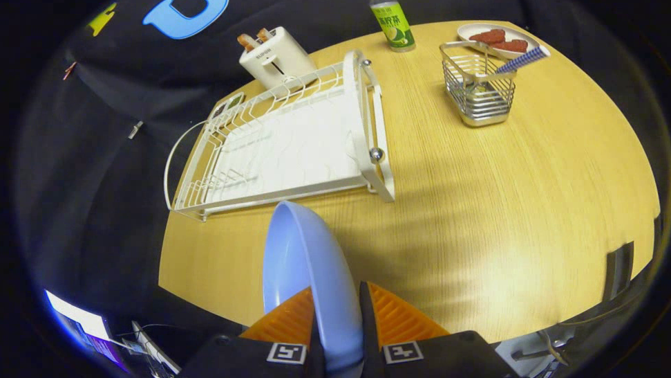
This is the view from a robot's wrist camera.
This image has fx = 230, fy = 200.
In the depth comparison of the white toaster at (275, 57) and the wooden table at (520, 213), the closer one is the wooden table.
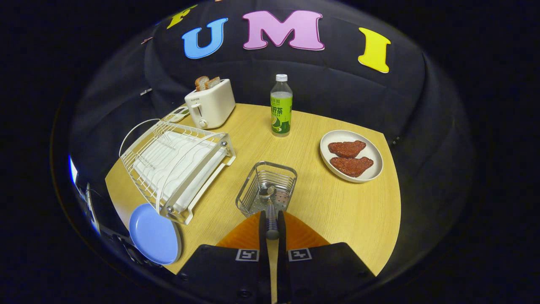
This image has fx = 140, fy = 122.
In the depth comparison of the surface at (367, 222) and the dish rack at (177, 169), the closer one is the surface at (367, 222).
